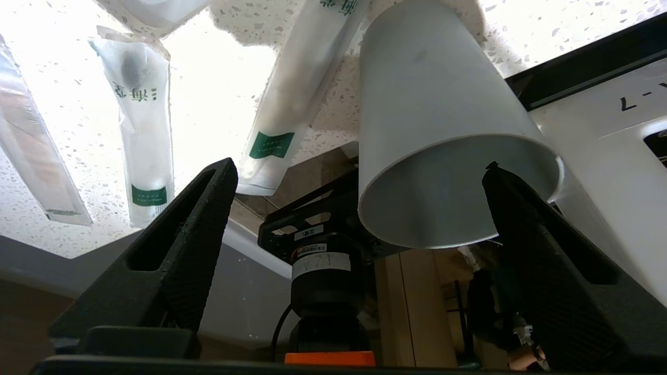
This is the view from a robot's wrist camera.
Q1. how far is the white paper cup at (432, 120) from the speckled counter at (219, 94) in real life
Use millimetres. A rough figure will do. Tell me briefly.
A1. approx 161 mm

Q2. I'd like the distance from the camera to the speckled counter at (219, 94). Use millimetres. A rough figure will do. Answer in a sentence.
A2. Its depth is about 225 mm.

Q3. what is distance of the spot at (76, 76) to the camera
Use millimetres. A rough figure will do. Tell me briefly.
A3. Looks like 213 mm.

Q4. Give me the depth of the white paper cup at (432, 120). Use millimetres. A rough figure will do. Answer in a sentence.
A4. The camera is 113 mm from the white paper cup at (432, 120).

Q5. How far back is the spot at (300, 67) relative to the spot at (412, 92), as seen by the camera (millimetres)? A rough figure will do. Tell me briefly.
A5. 68 mm, approximately.

